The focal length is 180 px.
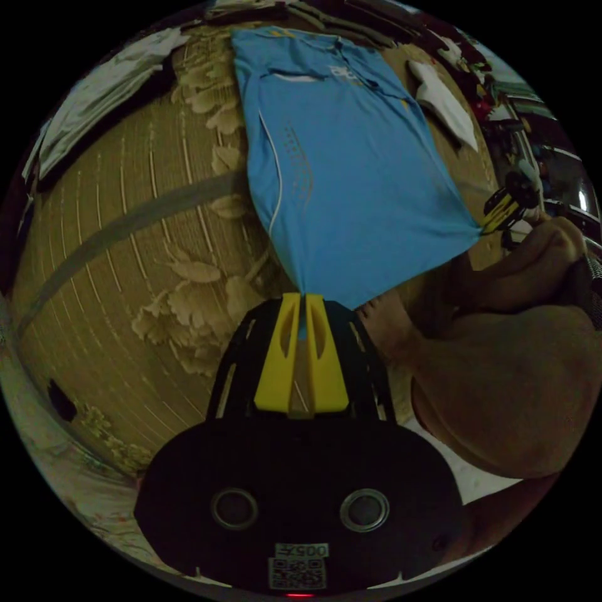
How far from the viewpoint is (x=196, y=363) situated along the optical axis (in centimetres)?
26.9

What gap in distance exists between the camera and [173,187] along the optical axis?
175mm

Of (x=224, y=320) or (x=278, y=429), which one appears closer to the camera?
(x=278, y=429)

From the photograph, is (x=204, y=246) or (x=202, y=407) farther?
(x=202, y=407)

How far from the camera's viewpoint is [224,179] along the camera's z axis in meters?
0.199

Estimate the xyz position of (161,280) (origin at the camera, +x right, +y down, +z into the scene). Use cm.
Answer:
(-21.0, -3.6, 20.8)

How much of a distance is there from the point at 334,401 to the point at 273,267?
233mm

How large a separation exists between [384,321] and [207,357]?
1.165 ft

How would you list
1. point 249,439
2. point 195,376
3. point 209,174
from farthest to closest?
point 195,376
point 209,174
point 249,439

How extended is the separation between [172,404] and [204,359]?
15.5 cm

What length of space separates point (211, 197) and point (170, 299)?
0.528 feet

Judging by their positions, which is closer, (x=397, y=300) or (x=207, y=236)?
(x=207, y=236)

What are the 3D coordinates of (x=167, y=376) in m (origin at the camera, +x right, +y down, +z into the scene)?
(-0.253, 0.132, 0.255)

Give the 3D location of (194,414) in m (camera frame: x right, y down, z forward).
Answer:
(-0.242, 0.241, 0.302)

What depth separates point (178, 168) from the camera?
0.167 metres

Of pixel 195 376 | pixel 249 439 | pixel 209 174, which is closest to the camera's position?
pixel 249 439

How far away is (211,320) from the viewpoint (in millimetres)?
256

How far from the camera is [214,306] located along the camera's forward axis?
0.252 meters

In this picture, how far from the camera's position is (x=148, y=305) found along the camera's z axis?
0.688 ft

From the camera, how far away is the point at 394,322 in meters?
0.357

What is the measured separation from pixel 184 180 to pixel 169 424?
49.2cm

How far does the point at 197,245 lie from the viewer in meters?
0.216

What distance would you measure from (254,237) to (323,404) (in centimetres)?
24.1
